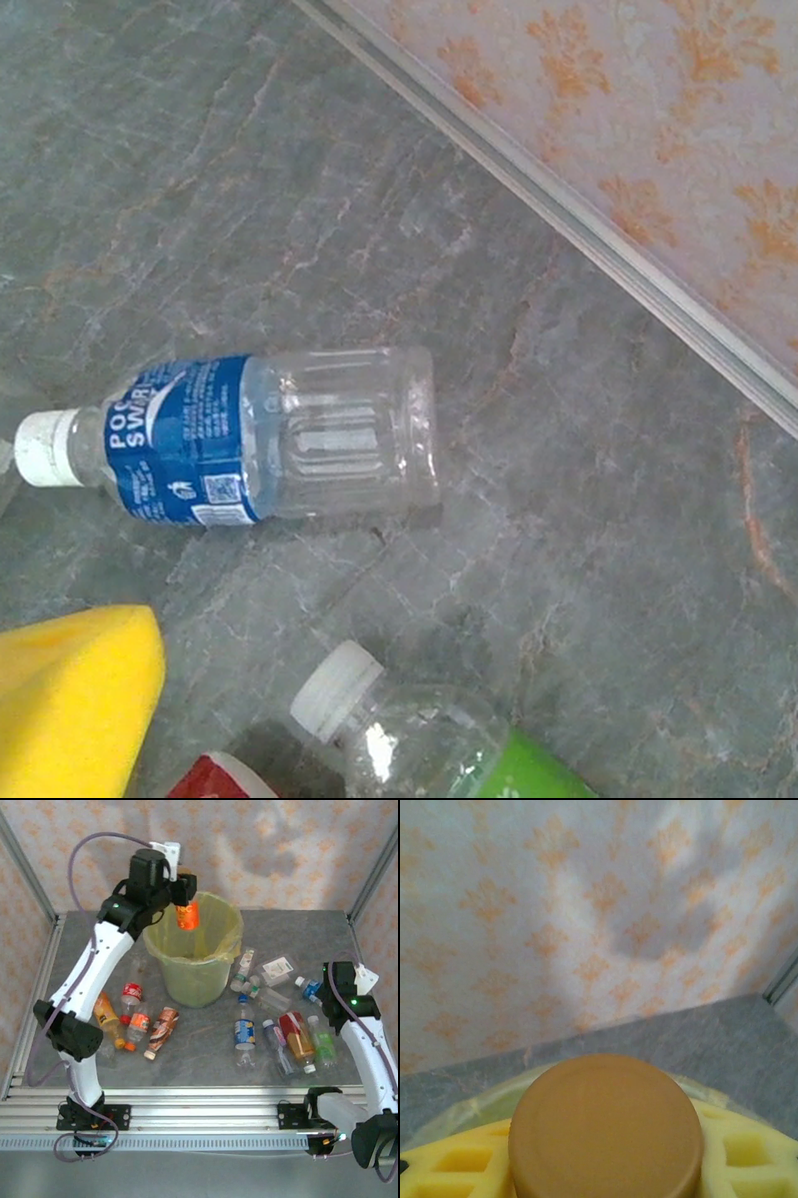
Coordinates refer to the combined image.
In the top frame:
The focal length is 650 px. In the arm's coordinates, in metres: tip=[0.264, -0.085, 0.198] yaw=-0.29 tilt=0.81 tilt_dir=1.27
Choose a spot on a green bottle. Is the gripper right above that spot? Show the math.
Green bottle: at (446, 757)
Going straight down, the gripper lands at: (484, 638)
Offset right in the image ~ -0.012 m
Offset up in the image ~ -0.036 m
Image right, in the arm's axes = (cos(yaw), sin(yaw)) = (cos(-0.29), sin(-0.29)) = (0.958, -0.286)
Image up, in the arm's axes = (-sin(yaw), cos(yaw)) = (0.286, 0.958)
Move = offset right * image right + offset up * image up = -0.012 * (0.958, -0.286) + (-0.036) * (0.286, 0.958) = (-0.022, -0.031) m
Target = tip + move = (0.264, -0.085) + (-0.022, -0.031) = (0.242, -0.116) m
Distance to move = sqrt((-0.022)**2 + (-0.031)**2) = 0.038 m
Lined up (within 0.02 m)? 0.038 >= 0.02, so no
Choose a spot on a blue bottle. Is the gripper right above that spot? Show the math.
Blue bottle: at (263, 436)
Going straight down, the gripper lands at: (484, 638)
Offset right in the image ~ -0.081 m
Offset up in the image ~ 0.071 m
Image right, in the arm's axes = (cos(yaw), sin(yaw)) = (cos(-0.29), sin(-0.29)) = (0.958, -0.286)
Image up, in the arm's axes = (-sin(yaw), cos(yaw)) = (0.286, 0.958)
Move = offset right * image right + offset up * image up = -0.081 * (0.958, -0.286) + 0.071 * (0.286, 0.958) = (-0.057, 0.091) m
Target = tip + move = (0.264, -0.085) + (-0.057, 0.091) = (0.207, 0.006) m
Distance to move = sqrt((-0.057)**2 + 0.091**2) = 0.107 m
Lined up (within 0.02 m)? 0.107 >= 0.02, so no
